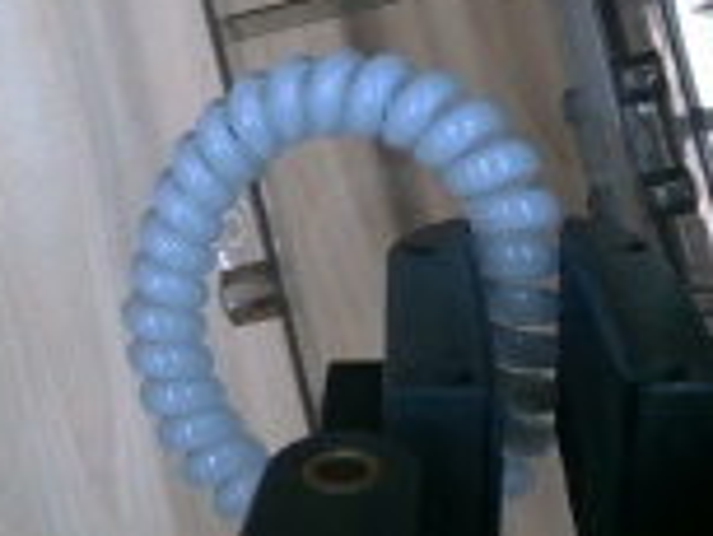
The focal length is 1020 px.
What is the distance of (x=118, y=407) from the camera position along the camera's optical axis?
0.27 m

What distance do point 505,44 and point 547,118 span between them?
22 millimetres

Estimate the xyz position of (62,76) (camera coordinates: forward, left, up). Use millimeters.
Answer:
(261, 74, 49)

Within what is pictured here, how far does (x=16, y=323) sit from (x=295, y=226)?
0.244 feet

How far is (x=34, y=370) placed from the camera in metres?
0.26

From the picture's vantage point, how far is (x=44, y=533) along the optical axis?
0.873 ft

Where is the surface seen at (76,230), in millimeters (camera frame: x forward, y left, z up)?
(262, 70, 10)

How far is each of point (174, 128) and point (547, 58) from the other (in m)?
0.10

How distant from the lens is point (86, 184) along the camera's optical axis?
26.2cm

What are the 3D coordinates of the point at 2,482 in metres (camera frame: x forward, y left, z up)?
(0.265, 0.089, -0.054)

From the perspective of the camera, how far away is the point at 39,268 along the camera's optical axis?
10.35 inches

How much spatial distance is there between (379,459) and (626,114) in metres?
0.16

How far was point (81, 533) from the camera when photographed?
26.6 centimetres

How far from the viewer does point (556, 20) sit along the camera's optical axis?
262 mm

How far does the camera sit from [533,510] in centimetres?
26.9

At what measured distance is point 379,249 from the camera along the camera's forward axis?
26.3 centimetres
